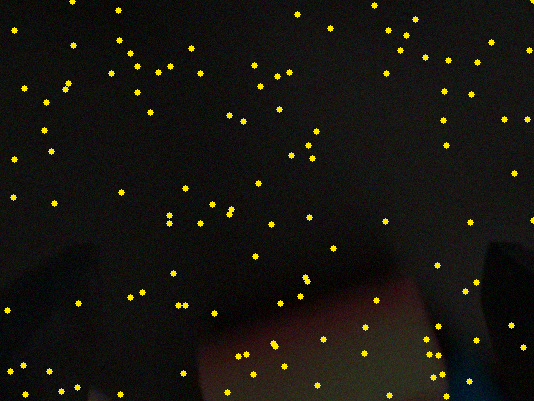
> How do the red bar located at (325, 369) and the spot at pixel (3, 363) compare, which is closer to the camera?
The spot at pixel (3, 363)
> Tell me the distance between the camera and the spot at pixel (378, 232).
Approximately 0.203m
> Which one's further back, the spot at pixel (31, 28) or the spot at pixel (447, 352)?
The spot at pixel (447, 352)
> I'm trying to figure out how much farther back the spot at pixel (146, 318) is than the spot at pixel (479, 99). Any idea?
Approximately 0.029m
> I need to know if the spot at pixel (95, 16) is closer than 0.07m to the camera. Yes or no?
No
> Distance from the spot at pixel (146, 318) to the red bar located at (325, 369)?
Approximately 0.056m
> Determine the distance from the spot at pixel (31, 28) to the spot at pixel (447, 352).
Approximately 0.159m
